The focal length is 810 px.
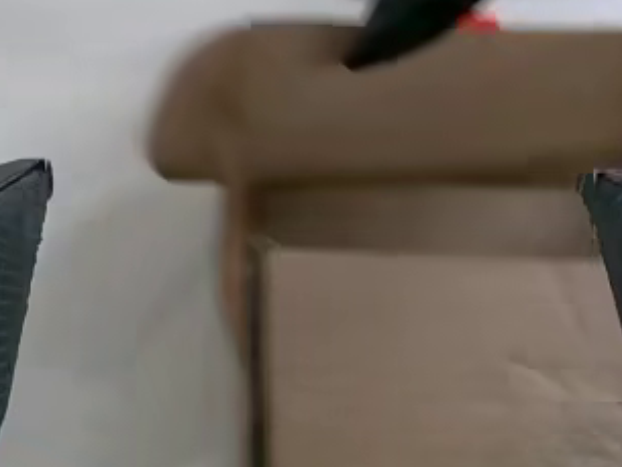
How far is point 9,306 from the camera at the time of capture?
0.285 ft

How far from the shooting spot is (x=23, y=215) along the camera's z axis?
0.09m

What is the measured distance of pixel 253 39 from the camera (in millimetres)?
233

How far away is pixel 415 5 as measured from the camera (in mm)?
228

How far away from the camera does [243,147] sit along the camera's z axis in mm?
252

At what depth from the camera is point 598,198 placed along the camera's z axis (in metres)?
0.11

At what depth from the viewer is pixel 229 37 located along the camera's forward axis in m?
0.23

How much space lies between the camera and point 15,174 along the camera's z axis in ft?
0.29

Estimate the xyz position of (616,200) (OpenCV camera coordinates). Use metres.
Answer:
(0.037, -0.004, 0.100)

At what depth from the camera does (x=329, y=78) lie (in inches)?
9.58
